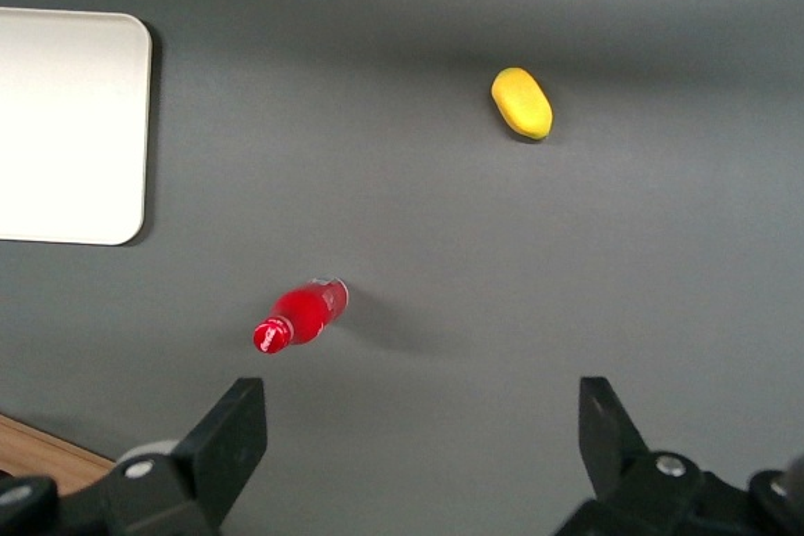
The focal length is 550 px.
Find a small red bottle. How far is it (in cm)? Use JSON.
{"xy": [298, 315], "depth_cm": 50.6}
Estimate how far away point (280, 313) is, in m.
0.500
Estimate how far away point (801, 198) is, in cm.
62.8
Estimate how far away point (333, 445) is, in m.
0.653
